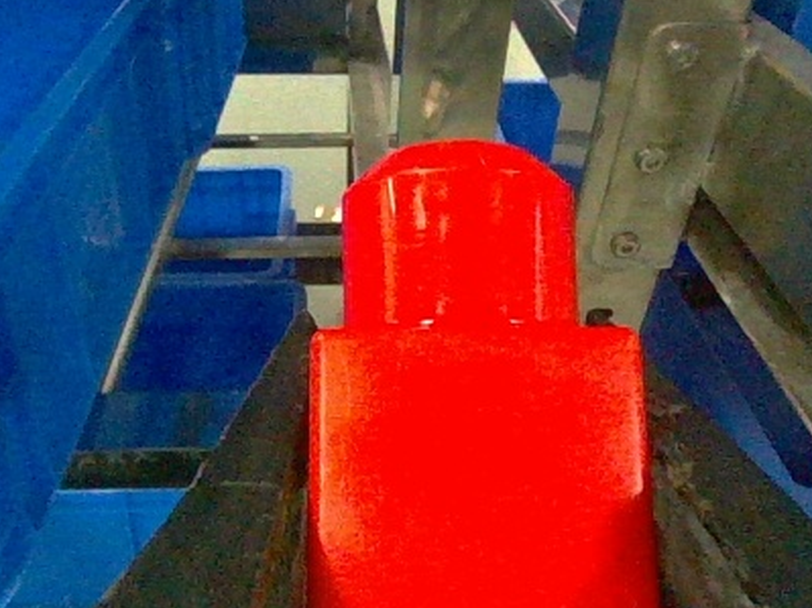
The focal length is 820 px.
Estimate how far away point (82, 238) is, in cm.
42.6
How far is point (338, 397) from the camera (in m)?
0.077
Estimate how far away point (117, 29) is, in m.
0.484
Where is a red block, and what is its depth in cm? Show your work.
Position in the image: (481, 499)
Opposite edges: (310, 398), (644, 398)
Span in pixels = 644 − 310 = 334 px
Physical span ≈ 3.2 cm
Depth = focal length × physical span / span in pixels = 820 × 3.2 / 334 = 7.9 cm
